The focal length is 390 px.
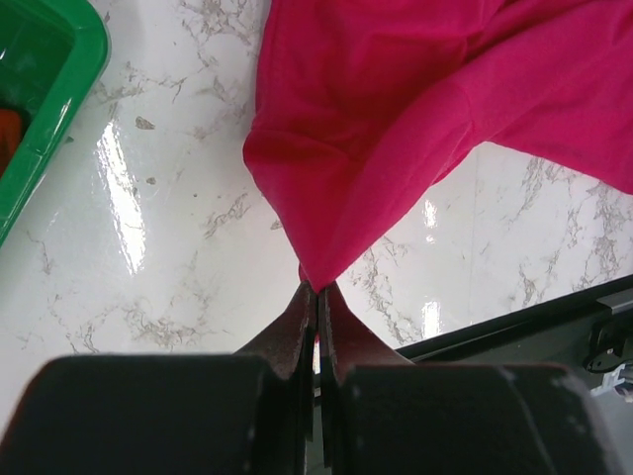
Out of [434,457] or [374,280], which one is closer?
[434,457]

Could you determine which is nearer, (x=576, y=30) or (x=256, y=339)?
(x=256, y=339)

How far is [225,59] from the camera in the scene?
228mm

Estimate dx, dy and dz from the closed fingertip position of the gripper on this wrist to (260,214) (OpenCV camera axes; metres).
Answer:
(-0.041, -0.036, 0.117)

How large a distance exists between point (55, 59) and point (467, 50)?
0.256m

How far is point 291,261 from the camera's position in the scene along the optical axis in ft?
0.942

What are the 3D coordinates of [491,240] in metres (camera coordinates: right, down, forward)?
(0.150, 0.002, 0.343)

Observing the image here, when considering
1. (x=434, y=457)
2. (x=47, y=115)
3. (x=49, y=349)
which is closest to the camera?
(x=434, y=457)

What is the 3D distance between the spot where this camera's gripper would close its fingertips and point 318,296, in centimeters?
2.4

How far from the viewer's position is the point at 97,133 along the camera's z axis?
219 mm

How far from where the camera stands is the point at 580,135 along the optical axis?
1.092ft

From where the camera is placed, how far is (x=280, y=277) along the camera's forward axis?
0.288 metres

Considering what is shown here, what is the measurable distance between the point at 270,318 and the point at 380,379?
272 millimetres

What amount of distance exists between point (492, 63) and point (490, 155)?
0.072 metres

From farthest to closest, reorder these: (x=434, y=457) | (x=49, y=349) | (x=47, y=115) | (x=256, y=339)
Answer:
(x=49, y=349) → (x=47, y=115) → (x=256, y=339) → (x=434, y=457)

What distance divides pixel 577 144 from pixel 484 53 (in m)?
0.133

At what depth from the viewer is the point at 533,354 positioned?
1.363 feet

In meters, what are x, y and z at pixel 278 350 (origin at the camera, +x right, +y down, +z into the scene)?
(-0.009, 0.023, 0.081)

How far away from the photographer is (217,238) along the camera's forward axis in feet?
0.861

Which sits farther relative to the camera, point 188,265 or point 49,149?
point 188,265

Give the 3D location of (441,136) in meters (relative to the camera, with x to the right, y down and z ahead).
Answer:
(0.078, -0.068, 0.254)

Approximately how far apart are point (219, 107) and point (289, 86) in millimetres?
45

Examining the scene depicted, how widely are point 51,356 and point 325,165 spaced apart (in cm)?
21.9

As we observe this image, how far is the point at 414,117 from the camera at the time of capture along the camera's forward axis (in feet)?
0.813

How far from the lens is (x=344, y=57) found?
0.807 feet

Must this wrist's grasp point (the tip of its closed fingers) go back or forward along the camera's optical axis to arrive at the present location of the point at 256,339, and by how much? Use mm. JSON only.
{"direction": "back", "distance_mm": 61}

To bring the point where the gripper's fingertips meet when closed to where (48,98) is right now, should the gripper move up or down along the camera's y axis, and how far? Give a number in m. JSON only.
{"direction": "up", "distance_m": 0.076}
